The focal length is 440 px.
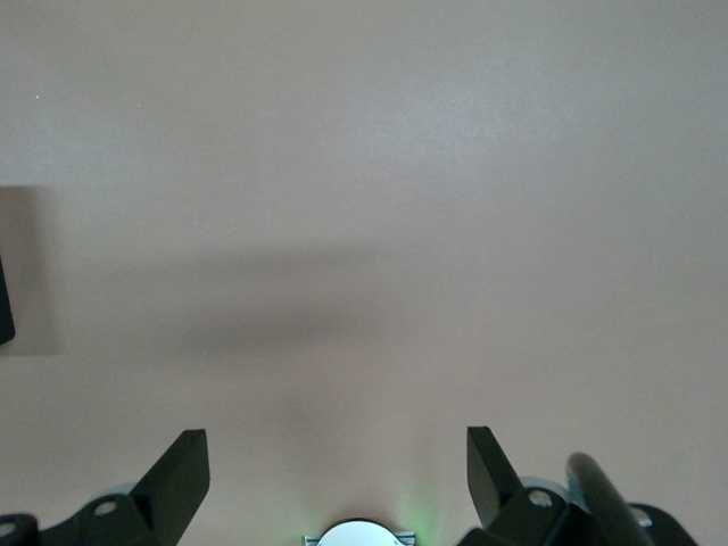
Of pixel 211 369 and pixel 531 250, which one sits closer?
pixel 531 250

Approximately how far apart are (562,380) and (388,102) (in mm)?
475

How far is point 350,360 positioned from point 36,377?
0.49 meters

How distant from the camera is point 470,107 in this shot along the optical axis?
580 millimetres

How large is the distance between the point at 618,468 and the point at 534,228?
410 millimetres

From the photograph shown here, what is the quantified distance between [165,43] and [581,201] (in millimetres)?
597

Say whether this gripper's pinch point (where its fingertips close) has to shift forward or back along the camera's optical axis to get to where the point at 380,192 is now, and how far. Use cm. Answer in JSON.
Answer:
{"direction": "forward", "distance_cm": 44.4}

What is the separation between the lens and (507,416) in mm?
673

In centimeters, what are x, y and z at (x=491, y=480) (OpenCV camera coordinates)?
(3.4, 5.6, 11.8)

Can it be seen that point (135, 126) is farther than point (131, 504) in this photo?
Yes

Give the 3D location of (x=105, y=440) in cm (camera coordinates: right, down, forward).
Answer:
(-42.1, 26.7, 70.1)

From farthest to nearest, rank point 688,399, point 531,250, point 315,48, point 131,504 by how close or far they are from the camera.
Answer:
1. point 688,399
2. point 531,250
3. point 315,48
4. point 131,504

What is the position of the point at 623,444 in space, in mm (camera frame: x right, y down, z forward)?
(399, 263, 677)

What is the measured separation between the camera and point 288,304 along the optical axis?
645 mm

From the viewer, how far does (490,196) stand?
0.60 meters

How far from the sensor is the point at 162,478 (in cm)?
11.8

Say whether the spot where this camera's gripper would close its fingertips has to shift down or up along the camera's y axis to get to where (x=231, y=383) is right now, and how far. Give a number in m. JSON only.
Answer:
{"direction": "down", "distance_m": 0.108}

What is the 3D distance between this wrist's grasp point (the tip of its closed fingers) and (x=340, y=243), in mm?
472

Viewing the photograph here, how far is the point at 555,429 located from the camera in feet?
2.21

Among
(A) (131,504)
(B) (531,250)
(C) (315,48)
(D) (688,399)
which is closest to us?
(A) (131,504)

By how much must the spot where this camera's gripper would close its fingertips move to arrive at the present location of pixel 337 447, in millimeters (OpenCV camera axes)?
(-36, 213, 529)

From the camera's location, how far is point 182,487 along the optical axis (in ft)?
0.42

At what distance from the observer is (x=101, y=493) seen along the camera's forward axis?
0.72 meters

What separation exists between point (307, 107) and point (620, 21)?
0.41 meters

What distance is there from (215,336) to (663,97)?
0.70 meters

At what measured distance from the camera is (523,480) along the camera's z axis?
27.33 inches
